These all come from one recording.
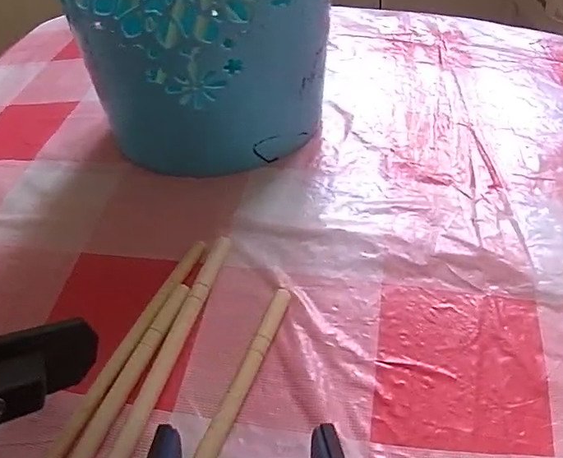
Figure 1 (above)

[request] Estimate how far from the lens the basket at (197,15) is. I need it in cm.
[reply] 15.7 cm
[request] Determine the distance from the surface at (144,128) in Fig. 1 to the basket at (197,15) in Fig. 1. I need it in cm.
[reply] 5.9 cm
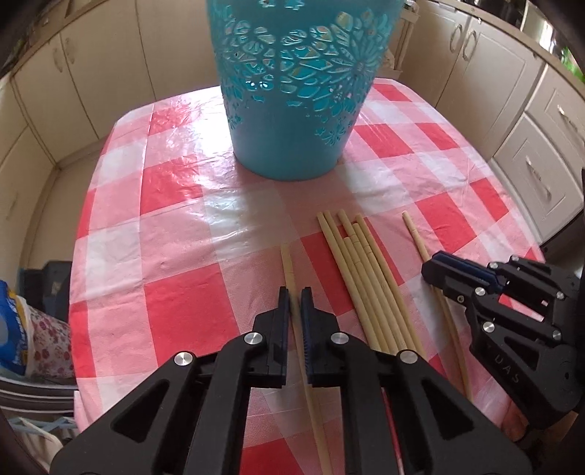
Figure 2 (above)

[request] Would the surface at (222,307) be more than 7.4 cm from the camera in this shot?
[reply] Yes
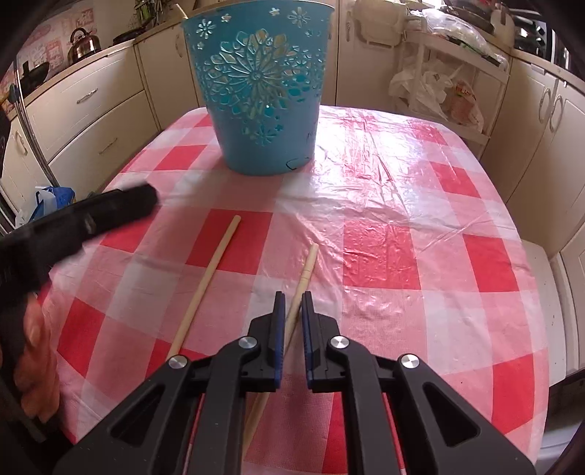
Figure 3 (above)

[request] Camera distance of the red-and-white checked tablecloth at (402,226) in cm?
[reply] 16.5 cm
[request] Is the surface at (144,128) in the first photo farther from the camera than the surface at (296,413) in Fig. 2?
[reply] Yes
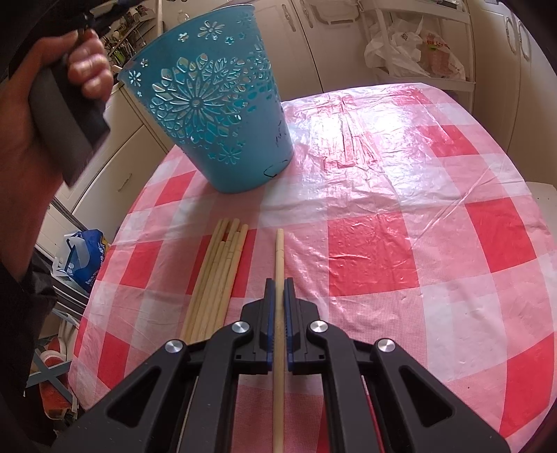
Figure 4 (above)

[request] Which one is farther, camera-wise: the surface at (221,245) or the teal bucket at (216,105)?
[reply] The surface at (221,245)
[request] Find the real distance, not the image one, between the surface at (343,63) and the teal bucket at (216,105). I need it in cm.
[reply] 87.4 cm
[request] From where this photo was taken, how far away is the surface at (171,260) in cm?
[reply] 18.3 cm
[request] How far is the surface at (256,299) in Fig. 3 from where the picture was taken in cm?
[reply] 13.4 cm
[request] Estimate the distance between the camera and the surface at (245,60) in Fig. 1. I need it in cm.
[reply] 17.6 cm
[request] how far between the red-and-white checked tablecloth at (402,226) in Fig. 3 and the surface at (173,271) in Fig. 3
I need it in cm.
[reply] 17.9 cm
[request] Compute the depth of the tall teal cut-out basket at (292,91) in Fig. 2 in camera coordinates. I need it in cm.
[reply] 10.2 cm
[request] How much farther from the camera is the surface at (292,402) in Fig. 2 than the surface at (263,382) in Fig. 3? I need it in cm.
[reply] 3.8 cm
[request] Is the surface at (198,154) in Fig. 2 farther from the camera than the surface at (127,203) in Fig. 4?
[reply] No
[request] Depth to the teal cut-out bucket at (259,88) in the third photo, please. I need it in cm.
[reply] 13.4 cm
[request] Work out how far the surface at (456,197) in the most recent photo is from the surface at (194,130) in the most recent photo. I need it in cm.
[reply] 20.8 cm
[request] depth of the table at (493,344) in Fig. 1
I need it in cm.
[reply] 14.6 cm
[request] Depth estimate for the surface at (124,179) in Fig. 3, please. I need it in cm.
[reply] 22.3 cm
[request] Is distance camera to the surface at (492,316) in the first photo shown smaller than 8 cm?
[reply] No
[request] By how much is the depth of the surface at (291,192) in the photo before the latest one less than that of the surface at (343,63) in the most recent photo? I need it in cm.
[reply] 46.7 cm
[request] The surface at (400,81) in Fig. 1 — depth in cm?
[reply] 26.6 cm
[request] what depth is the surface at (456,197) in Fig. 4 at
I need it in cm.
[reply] 12.1 cm
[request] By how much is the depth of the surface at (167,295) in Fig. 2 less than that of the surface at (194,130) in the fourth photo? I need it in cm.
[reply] 2.0 cm
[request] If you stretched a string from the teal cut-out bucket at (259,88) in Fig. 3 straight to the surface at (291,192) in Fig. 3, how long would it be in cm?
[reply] 9.3 cm
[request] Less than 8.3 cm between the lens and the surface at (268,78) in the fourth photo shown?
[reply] No
